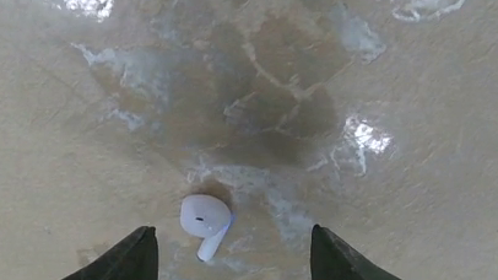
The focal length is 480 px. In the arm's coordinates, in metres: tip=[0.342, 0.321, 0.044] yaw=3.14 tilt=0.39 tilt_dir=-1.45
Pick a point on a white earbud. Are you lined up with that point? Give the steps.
White earbud: pixel (205, 219)
Where the gripper would land: (238, 188)
Gap right in the image ~ -0.012 m
Gap up in the image ~ -0.014 m
Image right, in the arm's axes = (cos(yaw), sin(yaw)) = (cos(3.14), sin(3.14)) = (-1.000, 0.002)
Image up, in the arm's axes = (-sin(yaw), cos(yaw)) = (-0.002, -1.000)
Move = gap right * image right + gap up * image up = -0.012 * (-1.000, 0.002) + (-0.014) * (-0.002, -1.000) = (0.012, 0.014) m
Goal = tip + move = (0.342, 0.321) + (0.012, 0.014) = (0.354, 0.335) m
Length of the move = sqrt(0.012**2 + 0.014**2) = 0.018 m
Lined up (within 0.02 m)? 0.018 < 0.02, so yes
